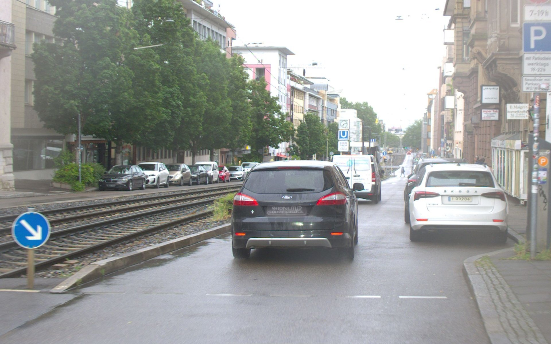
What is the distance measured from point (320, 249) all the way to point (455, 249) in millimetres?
4096

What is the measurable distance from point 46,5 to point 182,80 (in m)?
13.7

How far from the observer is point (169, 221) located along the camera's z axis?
1046 inches

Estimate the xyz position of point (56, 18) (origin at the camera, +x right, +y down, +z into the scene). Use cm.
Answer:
(-1338, -922, 6070)

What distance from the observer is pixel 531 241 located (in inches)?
685

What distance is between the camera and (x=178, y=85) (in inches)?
2815

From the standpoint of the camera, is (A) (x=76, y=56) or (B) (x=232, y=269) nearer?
(B) (x=232, y=269)

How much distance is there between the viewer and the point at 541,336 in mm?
8206

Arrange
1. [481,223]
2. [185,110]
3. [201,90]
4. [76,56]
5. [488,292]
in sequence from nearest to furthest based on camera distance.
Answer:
1. [488,292]
2. [481,223]
3. [76,56]
4. [185,110]
5. [201,90]

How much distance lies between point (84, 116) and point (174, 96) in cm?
1350

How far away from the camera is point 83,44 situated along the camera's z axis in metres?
55.9

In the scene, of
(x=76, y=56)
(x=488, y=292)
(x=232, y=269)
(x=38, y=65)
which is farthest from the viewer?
(x=38, y=65)

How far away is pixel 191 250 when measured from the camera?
1648cm

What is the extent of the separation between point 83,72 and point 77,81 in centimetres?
62

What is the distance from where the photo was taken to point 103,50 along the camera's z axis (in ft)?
179

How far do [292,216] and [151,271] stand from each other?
7.30 feet

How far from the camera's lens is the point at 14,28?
45.0 meters

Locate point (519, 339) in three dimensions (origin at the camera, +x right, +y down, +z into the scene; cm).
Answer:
(203, 140, 811)

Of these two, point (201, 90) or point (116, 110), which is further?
point (201, 90)

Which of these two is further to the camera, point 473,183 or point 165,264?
point 473,183

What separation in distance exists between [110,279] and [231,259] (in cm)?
282

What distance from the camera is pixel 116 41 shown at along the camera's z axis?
179ft

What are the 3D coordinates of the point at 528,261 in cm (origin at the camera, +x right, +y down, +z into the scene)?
(353, 129, 1363)
